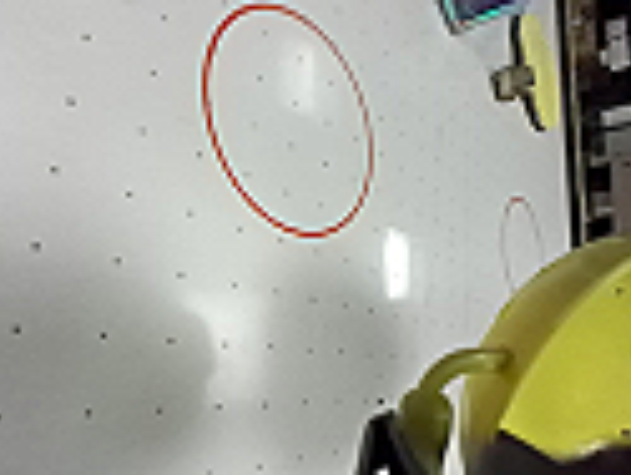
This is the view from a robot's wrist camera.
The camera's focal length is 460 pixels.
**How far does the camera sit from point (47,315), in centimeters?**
It's roughly 15.5 cm from the lens.

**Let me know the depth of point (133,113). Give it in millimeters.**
Maybe 183 mm.

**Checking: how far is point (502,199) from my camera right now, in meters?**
The camera is 0.458 m from point (502,199).

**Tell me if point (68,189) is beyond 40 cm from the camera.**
no

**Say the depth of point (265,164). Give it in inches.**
It's roughly 9.0 in from the lens.

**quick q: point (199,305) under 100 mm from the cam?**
no

